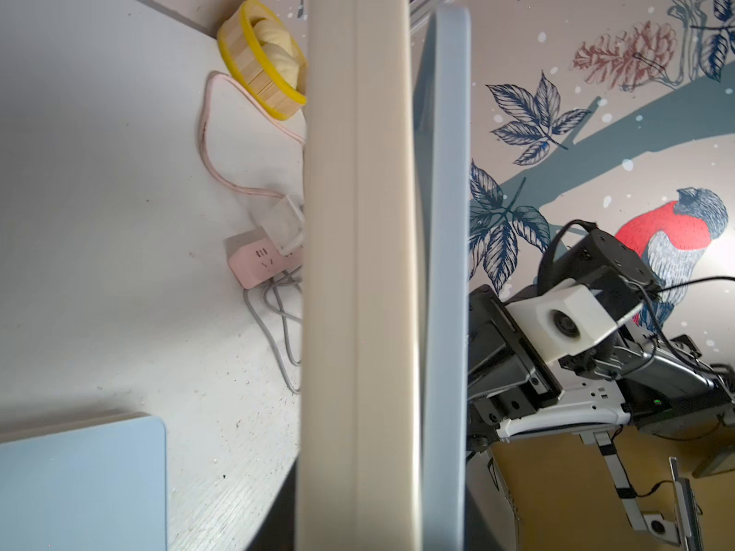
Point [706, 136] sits 0.600 metres from the camera.
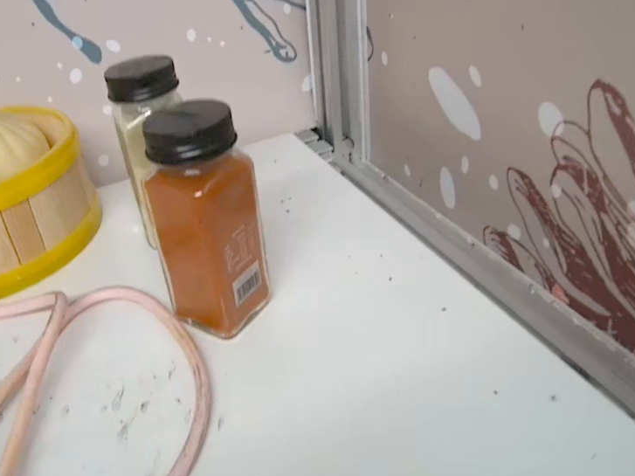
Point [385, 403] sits 0.264 metres from the camera.
